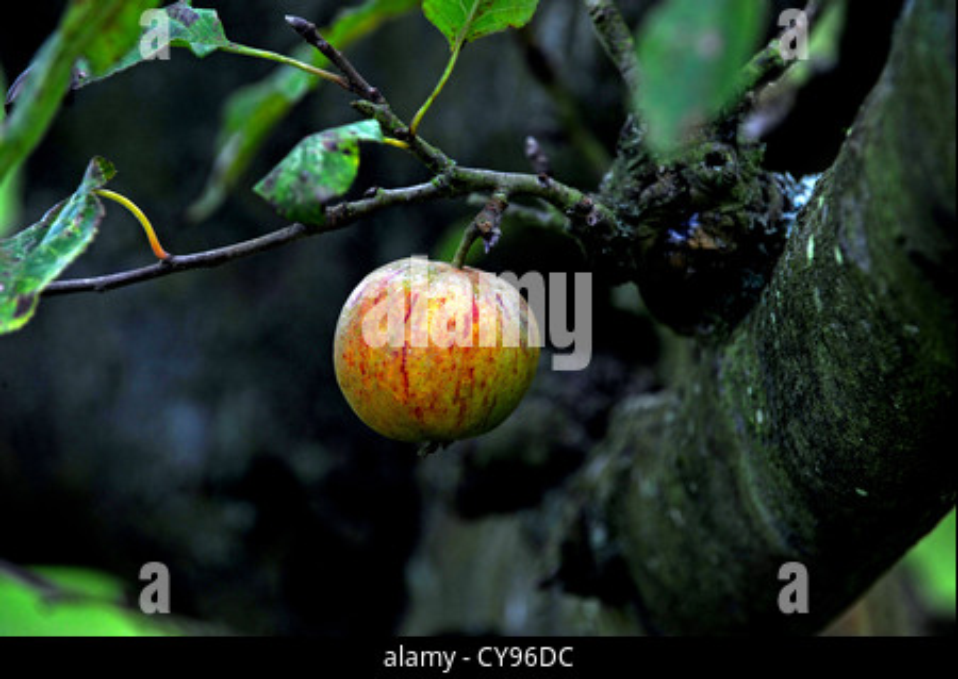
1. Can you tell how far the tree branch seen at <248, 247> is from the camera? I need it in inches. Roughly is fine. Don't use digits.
Seventeen inches
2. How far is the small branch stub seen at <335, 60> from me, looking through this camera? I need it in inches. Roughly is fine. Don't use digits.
Seventeen inches
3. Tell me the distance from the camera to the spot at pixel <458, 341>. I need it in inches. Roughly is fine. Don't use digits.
Nineteen inches
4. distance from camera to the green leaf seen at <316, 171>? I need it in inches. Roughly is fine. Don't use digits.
Sixteen inches
